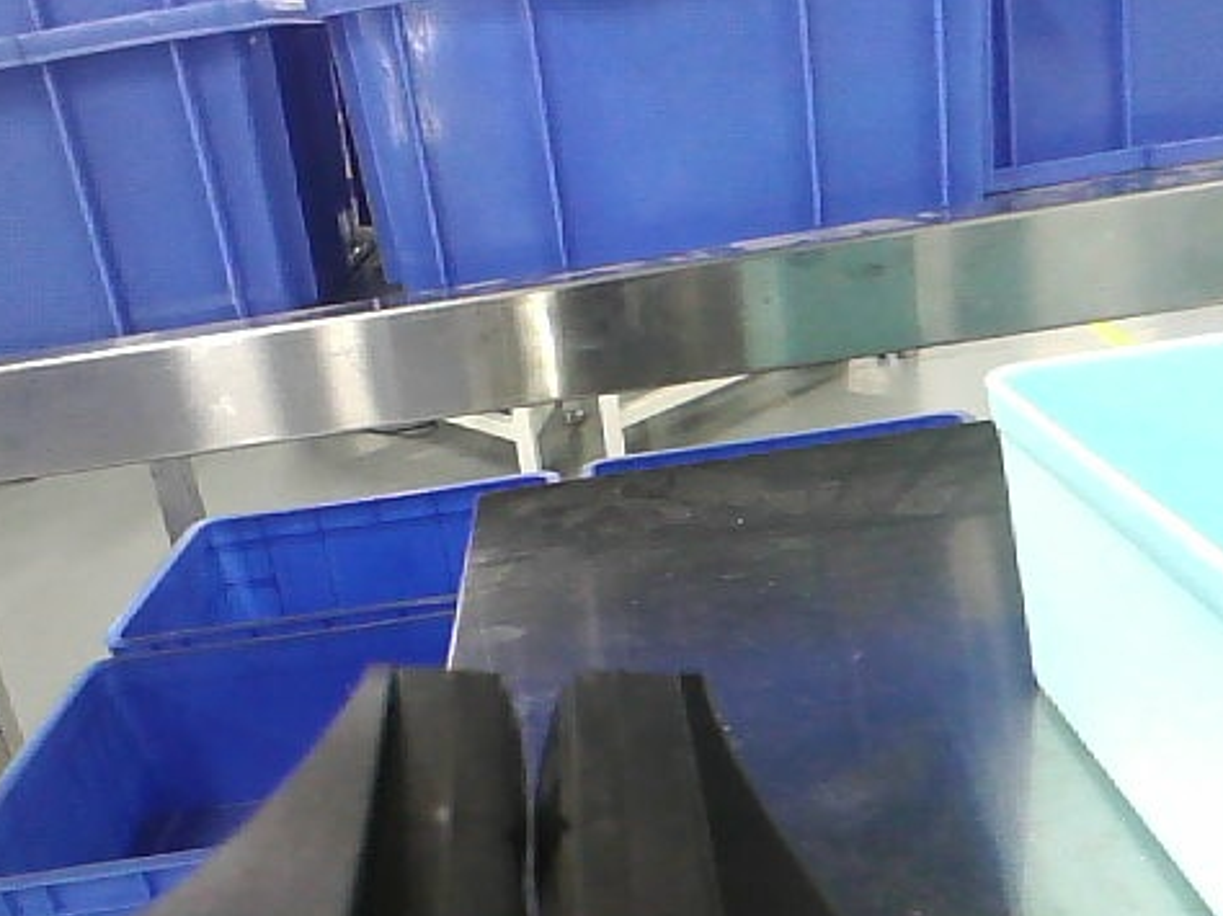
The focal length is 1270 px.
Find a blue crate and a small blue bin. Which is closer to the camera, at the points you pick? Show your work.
Blue crate: pixel (163, 749), depth ≈ 112.4 cm
Small blue bin: pixel (713, 81), depth ≈ 65.1 cm
Depths: 65.1 < 112.4
Closer: small blue bin
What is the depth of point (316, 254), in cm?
71.2
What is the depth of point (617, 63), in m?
0.650
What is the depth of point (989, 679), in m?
0.414
